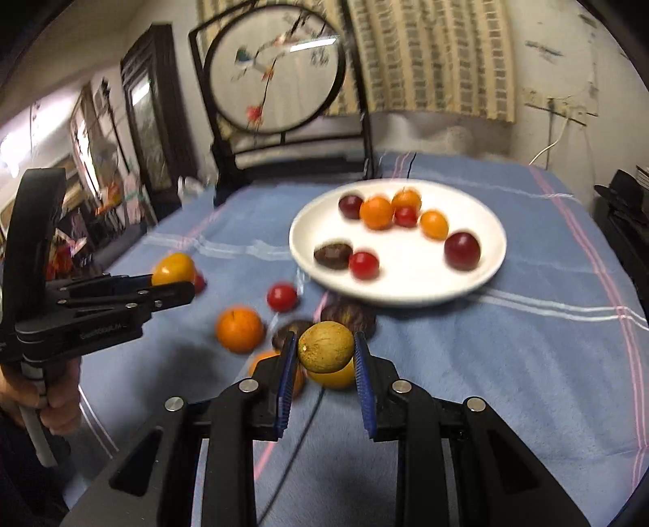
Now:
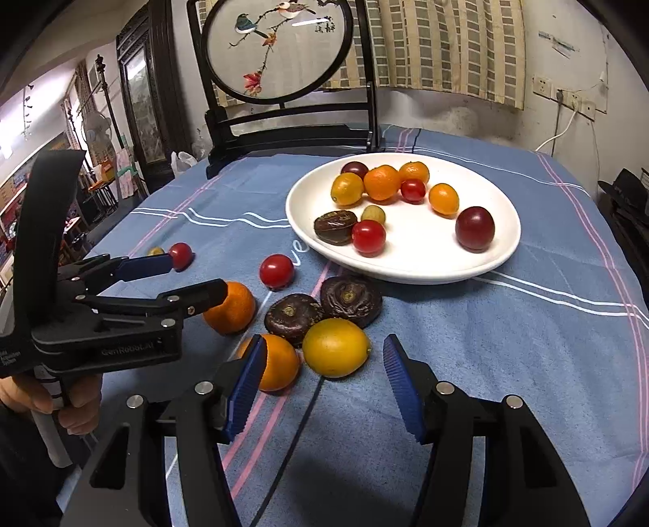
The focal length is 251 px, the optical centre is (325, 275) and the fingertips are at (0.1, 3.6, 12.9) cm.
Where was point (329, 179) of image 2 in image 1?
[329, 209]
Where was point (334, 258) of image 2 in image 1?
[332, 285]
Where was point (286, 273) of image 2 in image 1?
[291, 299]
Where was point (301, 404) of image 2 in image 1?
[305, 412]
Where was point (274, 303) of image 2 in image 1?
[280, 327]
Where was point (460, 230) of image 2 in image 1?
[448, 253]
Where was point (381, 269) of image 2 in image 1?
[374, 294]
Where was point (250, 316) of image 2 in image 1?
[259, 338]
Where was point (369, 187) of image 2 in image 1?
[364, 217]
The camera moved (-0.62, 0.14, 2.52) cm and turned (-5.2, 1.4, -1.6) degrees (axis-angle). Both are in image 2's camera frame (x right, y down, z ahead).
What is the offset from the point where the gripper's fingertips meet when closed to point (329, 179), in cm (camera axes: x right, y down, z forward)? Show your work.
Match in image 1: (329, 209)
Lens distortion: small
Corrected for the turn = (329, 209) rotated by (5.2, -1.4, 1.6) degrees = (325, 184)
Shift in y = 184 - 179 = 5 px, too small to triangulate
Estimated depth ≈ 31.4 cm
Right of the camera ≈ 0.5 cm
Down from the camera ≈ -12.8 cm
Offset = (right, down, depth) - fingertips = (0.5, -12.8, 31.4) - (0.1, 3.6, 12.9) = (0.4, -16.4, 18.5) cm
Between the fingers? no
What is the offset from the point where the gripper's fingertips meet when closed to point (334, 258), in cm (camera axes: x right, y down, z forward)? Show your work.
Match in image 1: (332, 285)
Lens distortion: small
Corrected for the turn = (332, 285) rotated by (5.2, -1.4, 1.6) degrees = (326, 262)
Shift in x = 326 - 334 = -8 px, too small to triangulate
Estimated depth ≈ 18.6 cm
Right of the camera = (x - centre x) · depth / focal length = (334 - 325) · 18.6 / 251 = 0.7 cm
Down from the camera = (y - centre y) · depth / focal length = (258 - 275) · 18.6 / 251 = -1.3 cm
Offset = (right, down, depth) - fingertips = (0.7, -1.3, 18.6) - (0.1, 3.6, 12.9) = (0.6, -4.9, 5.7) cm
Between the fingers? no
